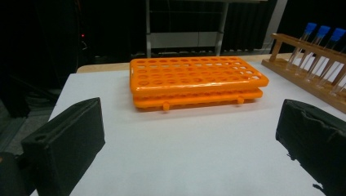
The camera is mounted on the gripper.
Question: real length of the orange rack at (196, 85) (inches)?
Answer: 9.5

Question: How far away does the orange rack at (196, 85) sit from the point where this was shot (inches)?
Answer: 11.4

